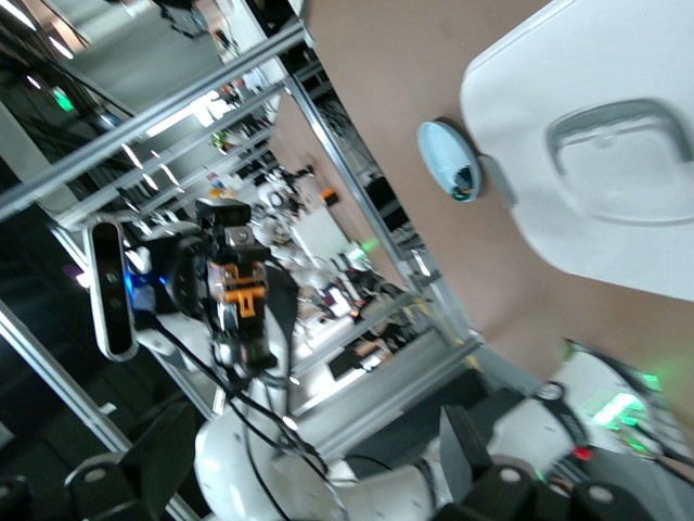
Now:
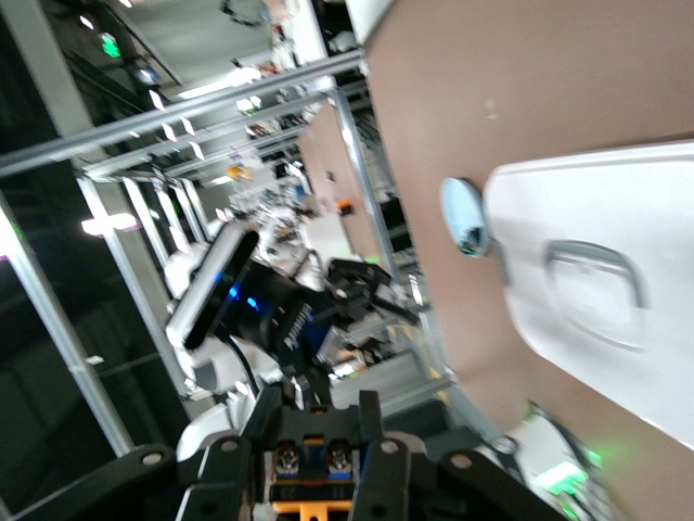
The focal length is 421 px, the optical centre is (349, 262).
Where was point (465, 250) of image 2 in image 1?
[458, 196]
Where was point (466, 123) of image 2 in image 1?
[426, 54]
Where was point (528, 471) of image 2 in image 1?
[582, 412]
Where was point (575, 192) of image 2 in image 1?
[569, 43]
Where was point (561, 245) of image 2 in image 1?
[566, 125]
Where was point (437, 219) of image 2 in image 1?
[422, 175]
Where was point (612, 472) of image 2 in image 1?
[673, 391]
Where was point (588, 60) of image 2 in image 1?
out of view
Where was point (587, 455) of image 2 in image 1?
[641, 380]
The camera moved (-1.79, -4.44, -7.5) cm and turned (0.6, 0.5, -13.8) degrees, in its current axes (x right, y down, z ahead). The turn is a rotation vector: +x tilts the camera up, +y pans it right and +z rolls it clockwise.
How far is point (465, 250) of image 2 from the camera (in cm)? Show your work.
In image 1: (458, 196)
Lens distortion: small
Without the rotation = (458, 196) rotated by (-0.6, -0.5, 13.8) degrees = (466, 228)
Disparity in y = 228 − 250 = -22 px
Pixels from centre = 228 − 262 = -34 px
Depth = (focal length × move down − pixels from centre × move ahead) / disparity = (421 × (-4.44) − (-34) × (-7.5)) / (-22) = (-1869.24 − 255) / (-22) = -2124.24 / (-22) = 96.6 cm
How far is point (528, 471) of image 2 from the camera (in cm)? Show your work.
In image 1: (582, 412)
Lens distortion: small
Without the rotation = (582, 412) rotated by (-0.6, -0.5, 13.8) degrees = (535, 467)
Disparity in x = 535 − 528 = 7 px, too small to triangulate
Depth ≈ 85.3 cm
